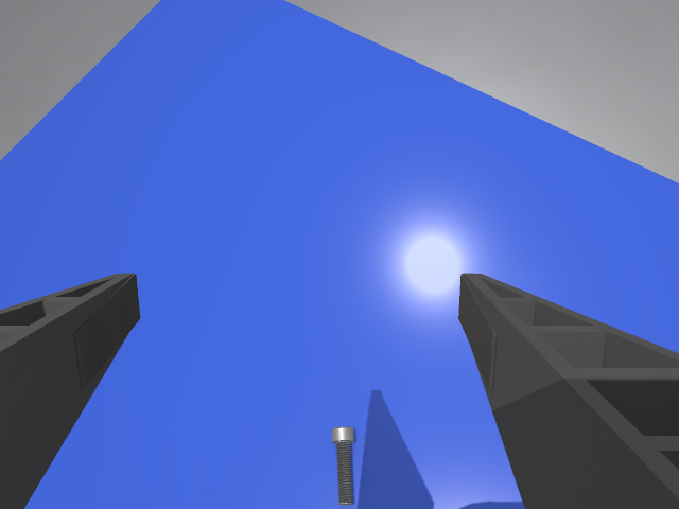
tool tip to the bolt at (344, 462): 236 mm
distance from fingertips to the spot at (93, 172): 406 mm
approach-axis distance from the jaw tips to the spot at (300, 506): 171 mm
